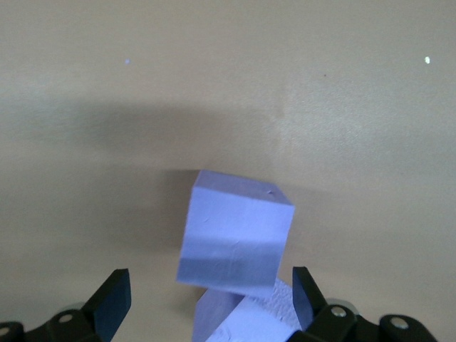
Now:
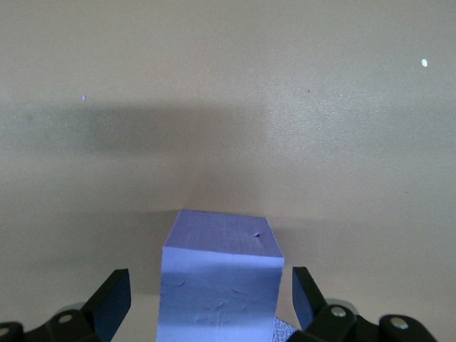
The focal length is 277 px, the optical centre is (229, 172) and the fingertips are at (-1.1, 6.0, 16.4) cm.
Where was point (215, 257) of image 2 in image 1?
[236, 199]
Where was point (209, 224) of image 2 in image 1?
[228, 181]
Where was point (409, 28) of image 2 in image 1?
[417, 28]
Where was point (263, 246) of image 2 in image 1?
[276, 198]
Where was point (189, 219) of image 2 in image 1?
[211, 175]
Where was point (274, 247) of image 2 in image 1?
[285, 200]
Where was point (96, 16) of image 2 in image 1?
out of view
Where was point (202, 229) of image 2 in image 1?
[223, 182]
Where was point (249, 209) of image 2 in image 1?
[261, 177]
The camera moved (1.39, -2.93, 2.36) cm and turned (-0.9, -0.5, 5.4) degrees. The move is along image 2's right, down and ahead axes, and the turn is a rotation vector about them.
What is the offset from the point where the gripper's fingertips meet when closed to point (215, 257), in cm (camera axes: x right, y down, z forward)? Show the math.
Same point in image 1: (236, 199)
Lens distortion: small
Without the rotation = (236, 199) rotated by (0.9, 0.5, -5.4) degrees = (241, 194)
Shift in y = 194 - 257 = -63 px
Pixels from centre = 194 - 172 = 22 px
Depth = (focal length * move down - pixels from centre * move ahead) / shift = (277 * (-2.93) - 22 * 2.36) / (-63) = (-811.61 - 51.92) / (-63) = -863.53 / (-63) = 13.7 cm
Right of the camera = (x - centre x) * depth / focal length = (215 - 229) * 13.7 / 277 = -0.7 cm
Down from the camera = (y - centre y) * depth / focal length = (257 - 172) * 13.7 / 277 = 4.2 cm
From the fingertips = (right, down, depth) - fingertips = (-0.7, 4.2, 13.7) - (-1.1, 6.0, 16.4) = (0.4, -1.8, -2.7) cm
Between the fingers? no
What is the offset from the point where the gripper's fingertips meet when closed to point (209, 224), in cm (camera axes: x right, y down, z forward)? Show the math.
Same point in image 1: (228, 181)
Lens distortion: small
Without the rotation = (228, 181) rotated by (0.9, 0.5, -5.4) degrees = (231, 177)
Shift in y = 177 - 224 = -47 px
Pixels from centre = 177 - 172 = 5 px
Depth = (focal length * move down - pixels from centre * move ahead) / shift = (277 * (-2.93) - 5 * 2.36) / (-47) = (-811.61 - 11.8) / (-47) = -823.41 / (-47) = 17.5 cm
Right of the camera = (x - centre x) * depth / focal length = (209 - 229) * 17.5 / 277 = -1.3 cm
Down from the camera = (y - centre y) * depth / focal length = (224 - 172) * 17.5 / 277 = 3.3 cm
From the fingertips = (right, down, depth) - fingertips = (-1.3, 3.3, 17.5) - (-1.1, 6.0, 16.4) = (-0.2, -2.7, 1.1) cm
Between the fingers? no
